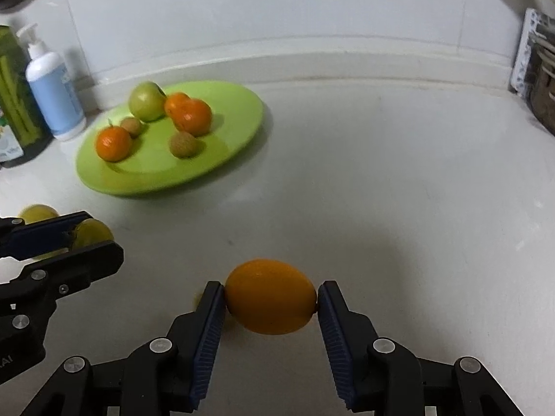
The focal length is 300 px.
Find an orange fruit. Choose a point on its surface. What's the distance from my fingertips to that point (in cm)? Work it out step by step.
Where the fingertips would meet: at (273, 290), depth ≈ 12.9 cm
Orange fruit: at (272, 297), depth ≈ 11.0 cm
Forward = object depth - fingertip depth = 11.0 - 12.9 = -1.9 cm
Right of the fingertips ≈ -0.1 cm
Down from the fingertips ≈ -0.3 cm
Straight-line distance = sqrt(forward^2 + right^2 + down^2) = sqrt((-1.9)^2 + (-0.1)^2 + (-0.3)^2) = 1.9 cm
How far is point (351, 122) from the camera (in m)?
0.318
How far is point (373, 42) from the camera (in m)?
0.371
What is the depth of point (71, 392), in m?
0.051
